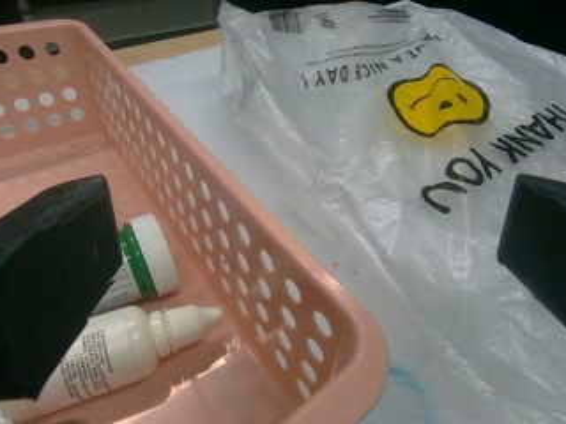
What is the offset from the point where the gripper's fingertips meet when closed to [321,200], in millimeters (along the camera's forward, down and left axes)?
(152, -3, -19)

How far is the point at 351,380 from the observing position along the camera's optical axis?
93mm

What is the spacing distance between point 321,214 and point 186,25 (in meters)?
1.736

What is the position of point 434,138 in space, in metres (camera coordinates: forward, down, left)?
(0.309, -0.060, -0.123)

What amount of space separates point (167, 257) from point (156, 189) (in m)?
0.063

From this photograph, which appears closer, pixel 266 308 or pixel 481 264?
pixel 266 308

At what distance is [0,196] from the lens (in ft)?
0.811

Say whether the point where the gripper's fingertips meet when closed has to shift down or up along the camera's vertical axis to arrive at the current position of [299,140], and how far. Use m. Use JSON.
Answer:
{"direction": "up", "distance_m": 0.052}

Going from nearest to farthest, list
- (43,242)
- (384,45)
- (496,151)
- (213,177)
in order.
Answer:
(43,242) → (213,177) → (496,151) → (384,45)

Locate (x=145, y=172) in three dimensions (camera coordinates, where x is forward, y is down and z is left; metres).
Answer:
(0.231, -0.024, 0.082)

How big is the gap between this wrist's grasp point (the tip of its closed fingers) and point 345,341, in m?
0.043

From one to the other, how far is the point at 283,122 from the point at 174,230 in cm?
12.9

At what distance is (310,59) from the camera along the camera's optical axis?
34.6 centimetres

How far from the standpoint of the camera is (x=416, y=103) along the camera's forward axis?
1.089 feet

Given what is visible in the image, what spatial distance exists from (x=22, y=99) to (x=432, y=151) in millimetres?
299

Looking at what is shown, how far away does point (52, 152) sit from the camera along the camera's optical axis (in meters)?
0.278

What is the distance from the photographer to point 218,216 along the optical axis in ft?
0.519

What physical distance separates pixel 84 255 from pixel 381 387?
0.073 metres

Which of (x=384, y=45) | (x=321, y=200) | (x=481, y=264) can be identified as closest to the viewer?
(x=481, y=264)

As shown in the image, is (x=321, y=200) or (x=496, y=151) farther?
(x=496, y=151)

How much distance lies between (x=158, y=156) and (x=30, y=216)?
0.138m

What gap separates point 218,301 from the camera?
197 millimetres

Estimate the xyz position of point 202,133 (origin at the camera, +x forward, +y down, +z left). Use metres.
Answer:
(0.309, -0.063, 0.064)

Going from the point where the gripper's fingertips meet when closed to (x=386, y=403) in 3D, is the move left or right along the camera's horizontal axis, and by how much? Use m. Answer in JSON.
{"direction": "right", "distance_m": 0.039}

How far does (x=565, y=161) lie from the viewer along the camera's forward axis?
300 mm

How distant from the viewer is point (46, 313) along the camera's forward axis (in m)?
0.062

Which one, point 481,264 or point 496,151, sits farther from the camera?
point 496,151
